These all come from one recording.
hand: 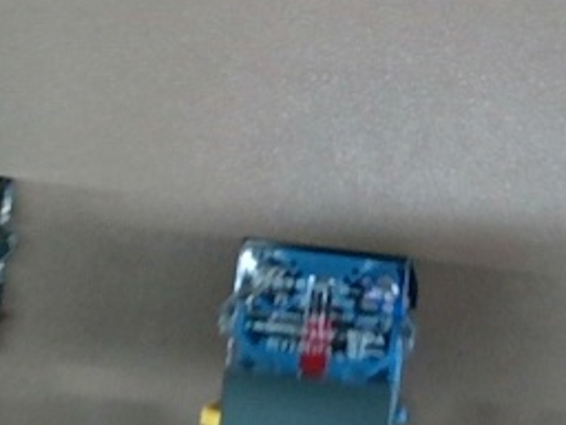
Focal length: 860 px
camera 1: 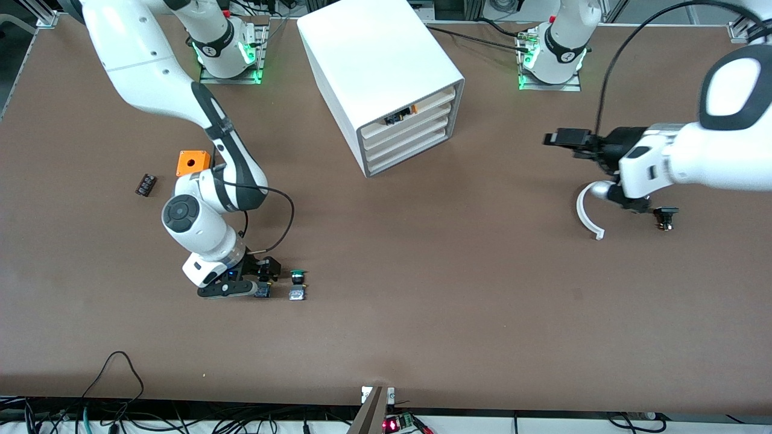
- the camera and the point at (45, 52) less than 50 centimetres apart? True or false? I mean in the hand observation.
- true
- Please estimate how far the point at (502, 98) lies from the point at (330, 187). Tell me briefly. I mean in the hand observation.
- I'd say 4.3 centimetres.
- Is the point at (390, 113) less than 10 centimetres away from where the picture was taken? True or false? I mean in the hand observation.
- false
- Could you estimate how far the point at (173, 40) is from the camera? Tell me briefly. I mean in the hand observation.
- Roughly 19.7 centimetres.
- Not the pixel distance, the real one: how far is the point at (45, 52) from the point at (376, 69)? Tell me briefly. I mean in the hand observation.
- That's roughly 7.7 centimetres.
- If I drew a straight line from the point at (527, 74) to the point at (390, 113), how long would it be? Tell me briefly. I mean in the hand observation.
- They're about 3.1 centimetres apart.
